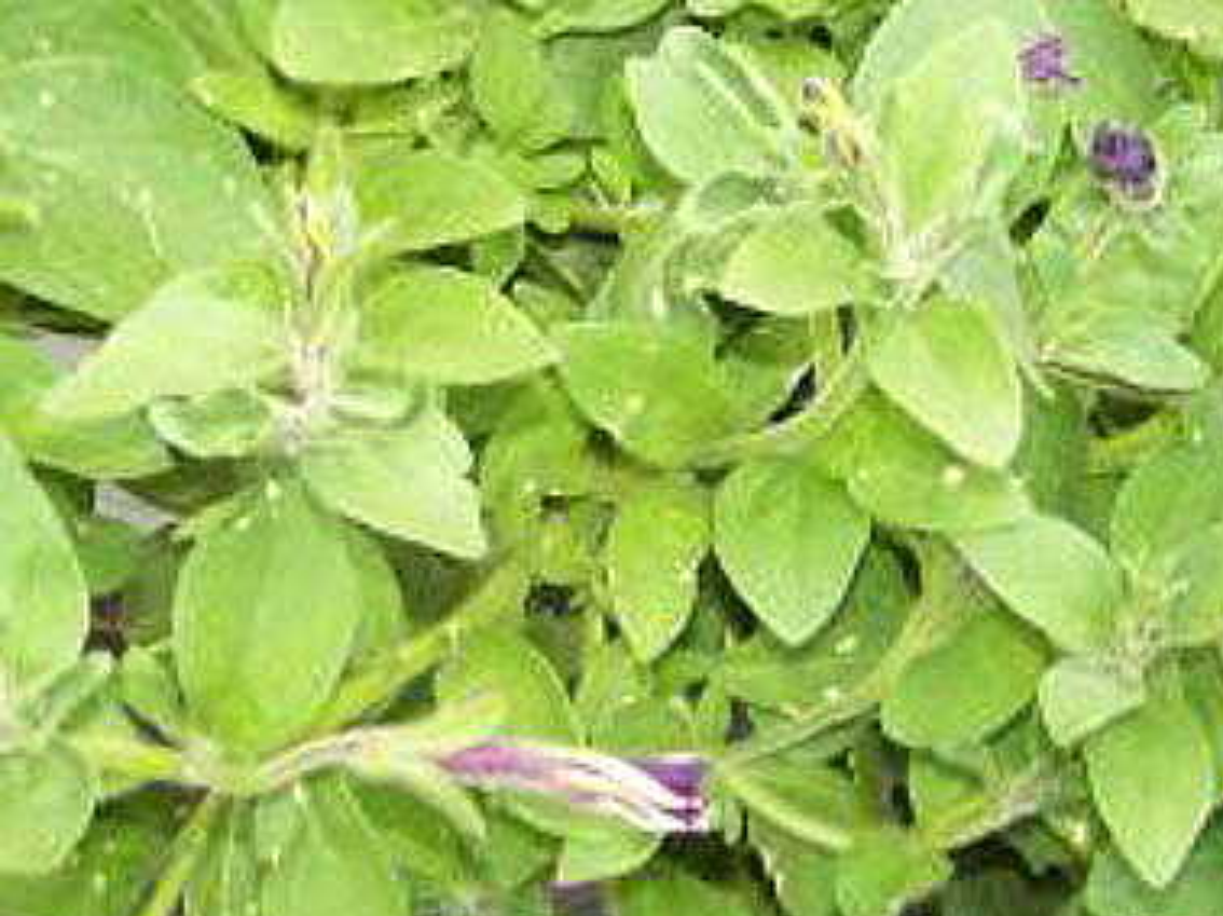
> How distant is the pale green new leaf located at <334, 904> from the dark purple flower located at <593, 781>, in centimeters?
7.2
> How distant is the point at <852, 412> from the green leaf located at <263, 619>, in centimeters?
11.2
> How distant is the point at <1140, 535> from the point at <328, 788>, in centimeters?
14.5
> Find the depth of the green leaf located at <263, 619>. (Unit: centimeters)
78.2
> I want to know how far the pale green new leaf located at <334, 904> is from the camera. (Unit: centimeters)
81.1
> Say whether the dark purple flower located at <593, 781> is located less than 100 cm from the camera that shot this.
yes
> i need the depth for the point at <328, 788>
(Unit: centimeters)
81.3
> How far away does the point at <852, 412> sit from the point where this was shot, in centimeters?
83.3
